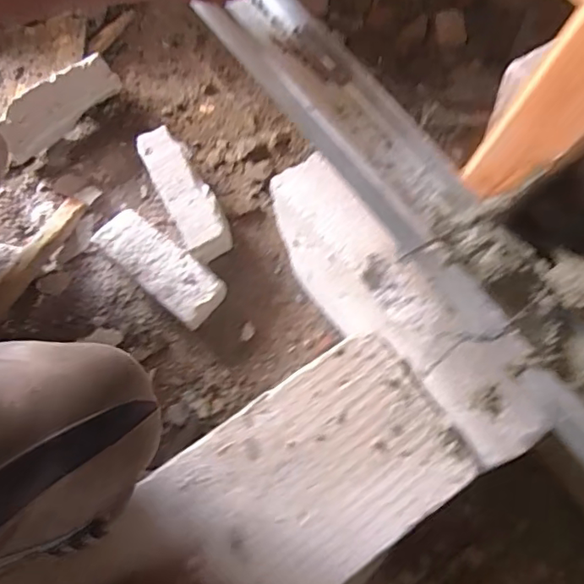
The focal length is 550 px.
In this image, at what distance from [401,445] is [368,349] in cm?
10.6

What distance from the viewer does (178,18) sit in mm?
865

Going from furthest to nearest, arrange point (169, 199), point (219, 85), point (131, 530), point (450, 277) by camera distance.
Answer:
1. point (219, 85)
2. point (169, 199)
3. point (131, 530)
4. point (450, 277)

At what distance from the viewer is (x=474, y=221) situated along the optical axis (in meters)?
0.467

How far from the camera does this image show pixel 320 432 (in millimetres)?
588

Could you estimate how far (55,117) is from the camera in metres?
0.750

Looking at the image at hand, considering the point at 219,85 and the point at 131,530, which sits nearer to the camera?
the point at 131,530

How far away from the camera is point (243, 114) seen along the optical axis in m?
0.839

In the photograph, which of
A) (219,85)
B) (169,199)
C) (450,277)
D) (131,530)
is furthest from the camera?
(219,85)

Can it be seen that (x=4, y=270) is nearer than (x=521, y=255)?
No

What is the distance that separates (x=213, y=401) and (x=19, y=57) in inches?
23.98

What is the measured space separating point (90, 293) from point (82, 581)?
0.370 m

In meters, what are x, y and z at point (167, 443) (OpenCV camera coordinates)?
(-0.159, 0.193, 0.703)

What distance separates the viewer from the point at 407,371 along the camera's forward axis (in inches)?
23.94

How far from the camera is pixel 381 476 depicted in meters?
0.576

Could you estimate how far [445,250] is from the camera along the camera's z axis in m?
0.426

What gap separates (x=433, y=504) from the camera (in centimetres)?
57.1

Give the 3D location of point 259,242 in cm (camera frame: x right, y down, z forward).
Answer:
(-4.8, -7.1, 79.0)

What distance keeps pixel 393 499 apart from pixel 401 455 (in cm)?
4.4

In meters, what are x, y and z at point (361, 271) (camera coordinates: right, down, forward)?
(0.072, -0.022, 0.577)

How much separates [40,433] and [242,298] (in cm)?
42.2

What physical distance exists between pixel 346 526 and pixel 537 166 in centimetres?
38.6

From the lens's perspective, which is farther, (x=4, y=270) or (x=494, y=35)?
(x=494, y=35)
